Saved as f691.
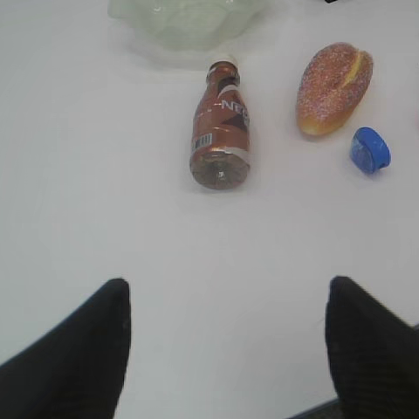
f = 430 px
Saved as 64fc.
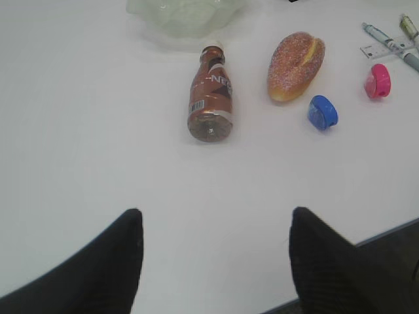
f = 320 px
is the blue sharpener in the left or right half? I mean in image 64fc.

Right

